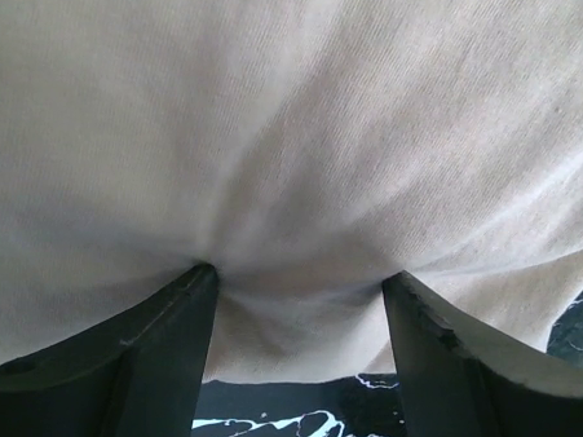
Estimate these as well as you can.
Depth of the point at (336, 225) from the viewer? From the viewpoint of this photo, the point at (336, 225) is 13.0cm away.
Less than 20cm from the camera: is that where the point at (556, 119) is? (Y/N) Y
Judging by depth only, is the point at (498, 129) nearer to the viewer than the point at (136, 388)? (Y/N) N
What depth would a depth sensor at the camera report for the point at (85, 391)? Measured from the camera, the point at (85, 391) is 6.5cm away.
